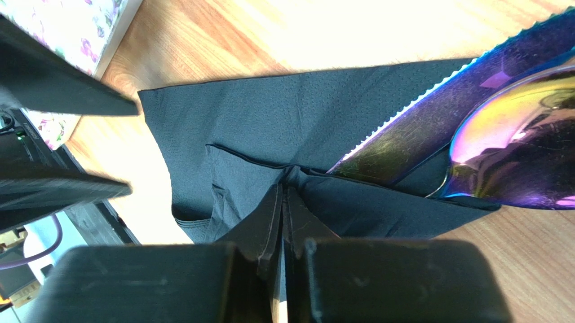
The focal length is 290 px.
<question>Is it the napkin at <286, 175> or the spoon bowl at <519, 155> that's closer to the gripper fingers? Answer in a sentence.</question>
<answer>The napkin is closer.</answer>
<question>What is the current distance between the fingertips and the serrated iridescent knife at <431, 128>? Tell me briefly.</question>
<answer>0.078 meters.</answer>
